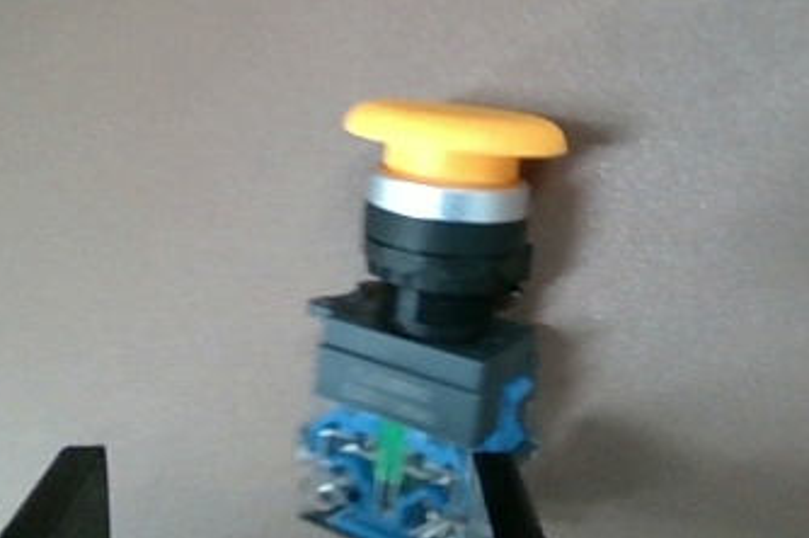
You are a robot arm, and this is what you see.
est. length of the yellow button - 1.4 inches
the yellow button grasp width - 0.6 inches
the yellow button camera depth - 6.7 inches
